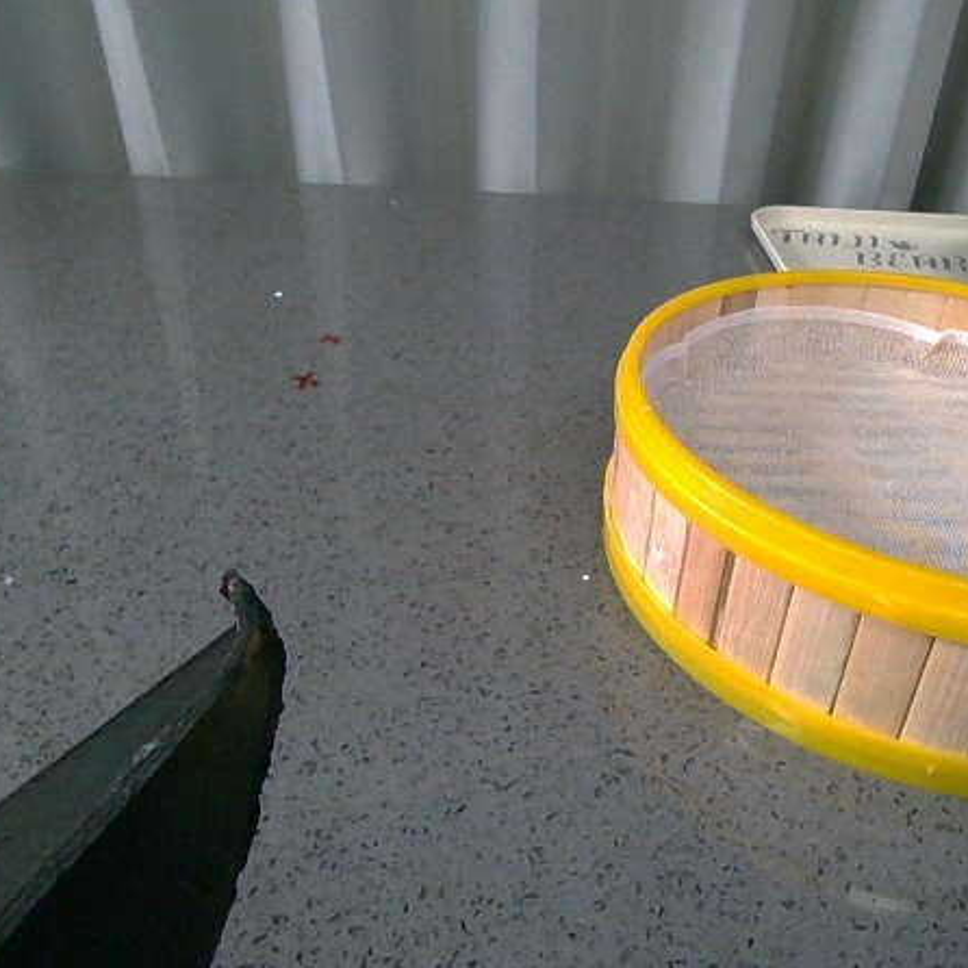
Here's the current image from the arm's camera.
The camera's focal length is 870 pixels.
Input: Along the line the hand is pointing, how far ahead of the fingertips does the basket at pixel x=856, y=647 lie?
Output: 87 mm
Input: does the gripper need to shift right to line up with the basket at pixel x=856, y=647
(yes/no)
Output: yes
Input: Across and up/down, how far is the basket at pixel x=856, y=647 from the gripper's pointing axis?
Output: right by 66 mm, down by 80 mm
